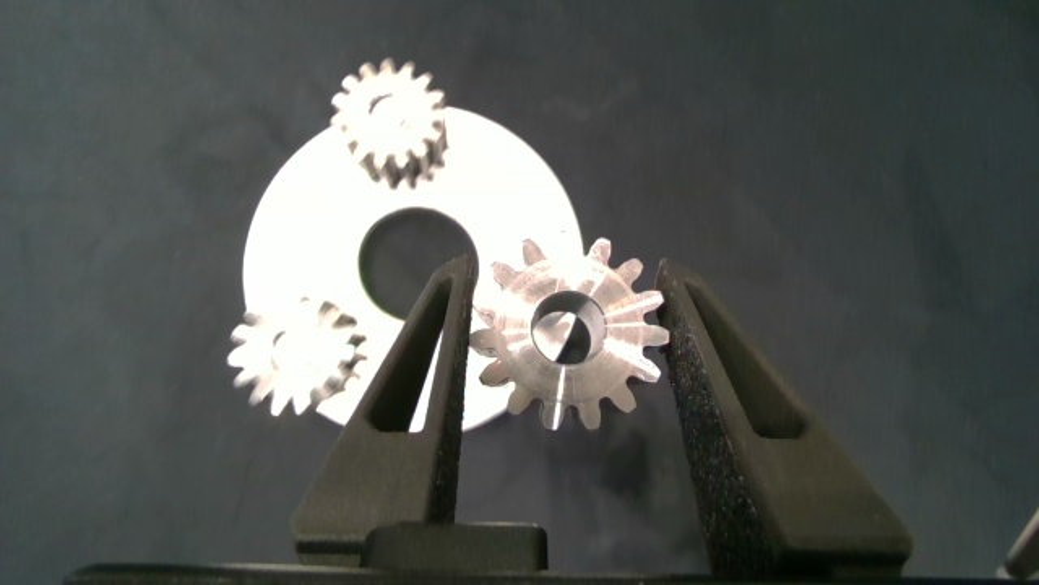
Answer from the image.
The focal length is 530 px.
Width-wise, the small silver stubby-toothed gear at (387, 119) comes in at 4.0 centimeters.
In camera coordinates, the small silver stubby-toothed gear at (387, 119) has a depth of 19.8 centimeters.
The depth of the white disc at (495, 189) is 22.8 centimeters.
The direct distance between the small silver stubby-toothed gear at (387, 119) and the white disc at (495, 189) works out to 5.4 centimeters.
